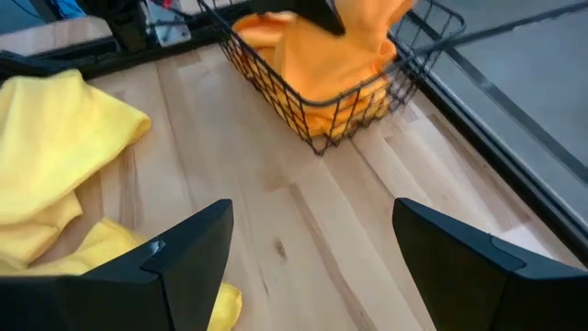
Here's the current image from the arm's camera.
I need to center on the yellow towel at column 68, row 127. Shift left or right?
Easy: left.

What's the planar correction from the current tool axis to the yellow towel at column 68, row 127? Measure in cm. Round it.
It's 30 cm to the left and 3 cm down.

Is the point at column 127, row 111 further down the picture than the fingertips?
No.

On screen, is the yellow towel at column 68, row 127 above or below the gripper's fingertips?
In the photo, the yellow towel at column 68, row 127 is above the gripper's fingertips.

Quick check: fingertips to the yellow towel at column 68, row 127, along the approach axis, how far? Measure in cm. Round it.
28 cm.

